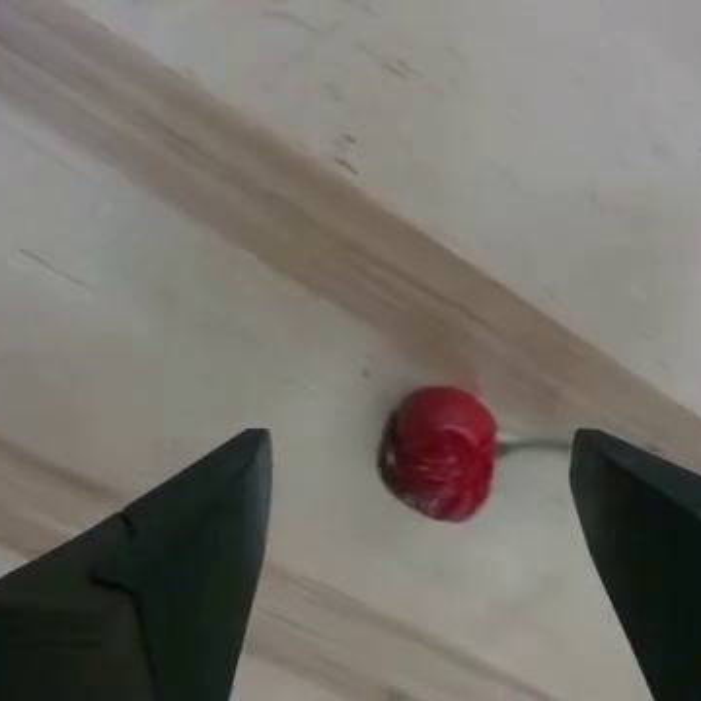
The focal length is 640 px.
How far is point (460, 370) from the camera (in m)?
0.117
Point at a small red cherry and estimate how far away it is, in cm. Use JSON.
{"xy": [439, 454], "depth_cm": 10.4}
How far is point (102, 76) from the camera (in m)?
0.099
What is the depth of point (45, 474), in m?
0.123
